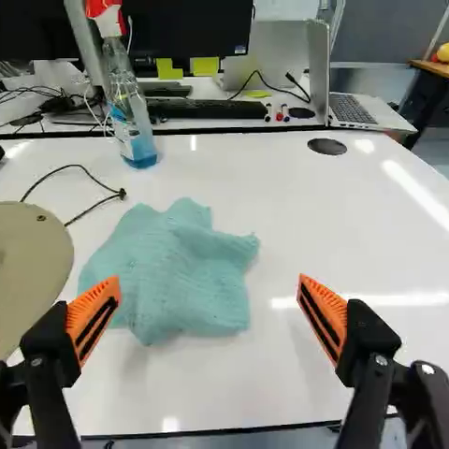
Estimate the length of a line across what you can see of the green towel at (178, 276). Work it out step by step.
Actual span ≈ 19.3 cm
Endpoints: (107, 239), (249, 314)
Span in the image = √((249 − 107)² + (314 − 239)²) = 161 px
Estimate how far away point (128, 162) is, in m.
0.47
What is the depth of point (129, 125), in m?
0.40
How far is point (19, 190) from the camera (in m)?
0.41
